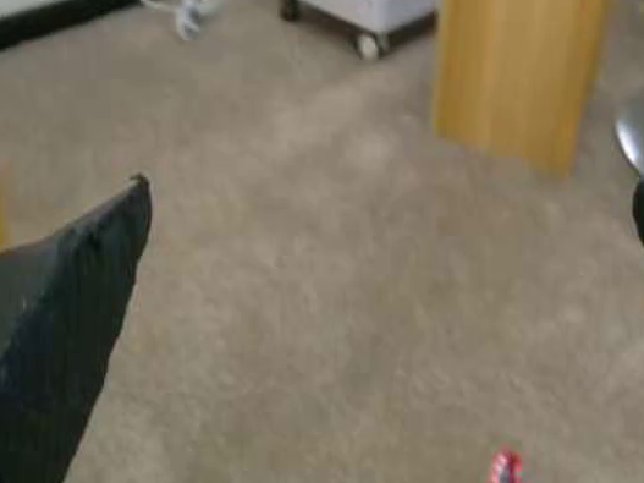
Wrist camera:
Question: Camera distance of the surface at 433,462?
Answer: It's roughly 0.581 metres from the lens.

Question: The surface at 433,462 to the surface at 347,404, how far?
Answer: Looks like 0.100 metres.

Question: Let me check the distance from the surface at 577,372 to the surface at 133,33.
Answer: That's roughly 1.059 metres.

Question: distance from the surface at 165,80 to the surface at 72,34?
Answer: I'd say 0.299 metres.

Question: Looking at this photo, what's the depth of the surface at 133,33?
Answer: Its depth is about 1.314 metres.

Question: Say how much deeper the surface at 72,34 sits than the surface at 577,372.
Answer: by 0.646 metres

Question: What distance separates the surface at 165,80 from the camera?
Answer: 1.160 metres.

Question: What is the depth value of the surface at 347,404?
Answer: The depth is 0.630 metres.

